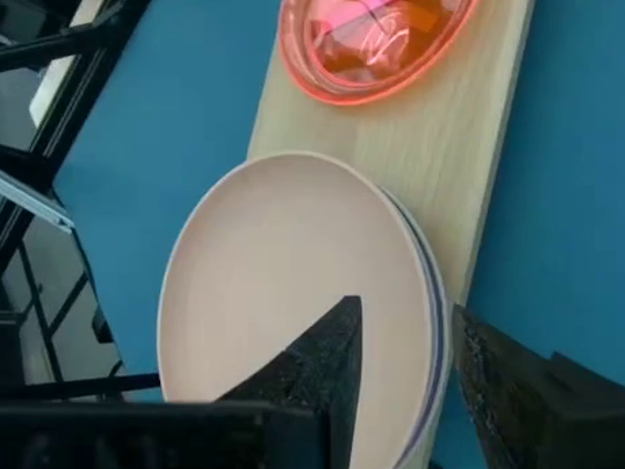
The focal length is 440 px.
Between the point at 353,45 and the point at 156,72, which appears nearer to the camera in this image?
the point at 353,45

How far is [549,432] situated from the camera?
0.056m

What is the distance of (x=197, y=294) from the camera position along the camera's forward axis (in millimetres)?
298

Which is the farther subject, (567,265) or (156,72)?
(156,72)

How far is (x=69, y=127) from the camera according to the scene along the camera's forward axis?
0.628 metres

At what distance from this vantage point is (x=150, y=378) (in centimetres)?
32.7

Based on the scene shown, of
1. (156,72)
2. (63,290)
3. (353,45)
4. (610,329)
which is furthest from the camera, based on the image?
(63,290)

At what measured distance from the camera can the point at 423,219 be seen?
0.254 meters

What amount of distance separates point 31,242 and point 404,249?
2.942 m

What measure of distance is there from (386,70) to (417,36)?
2.7 cm

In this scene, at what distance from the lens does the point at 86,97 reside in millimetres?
611

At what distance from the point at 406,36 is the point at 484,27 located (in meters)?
0.048

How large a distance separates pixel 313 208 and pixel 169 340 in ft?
0.423

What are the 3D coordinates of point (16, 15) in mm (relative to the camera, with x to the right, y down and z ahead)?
(-1412, -1053, 2260)

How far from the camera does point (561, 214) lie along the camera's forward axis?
243 mm

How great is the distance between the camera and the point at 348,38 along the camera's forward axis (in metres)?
0.301

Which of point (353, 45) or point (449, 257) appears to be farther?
point (353, 45)

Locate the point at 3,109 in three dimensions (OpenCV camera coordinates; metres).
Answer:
(-2.060, -0.839, 3.155)

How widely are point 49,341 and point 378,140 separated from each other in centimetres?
258.8

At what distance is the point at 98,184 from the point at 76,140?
0.102 meters

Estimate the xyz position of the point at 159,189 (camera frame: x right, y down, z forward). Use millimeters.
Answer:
(-163, -48, 492)

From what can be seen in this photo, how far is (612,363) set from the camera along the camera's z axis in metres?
0.218

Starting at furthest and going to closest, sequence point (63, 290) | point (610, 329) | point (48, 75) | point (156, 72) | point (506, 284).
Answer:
point (63, 290) > point (48, 75) > point (156, 72) > point (506, 284) > point (610, 329)
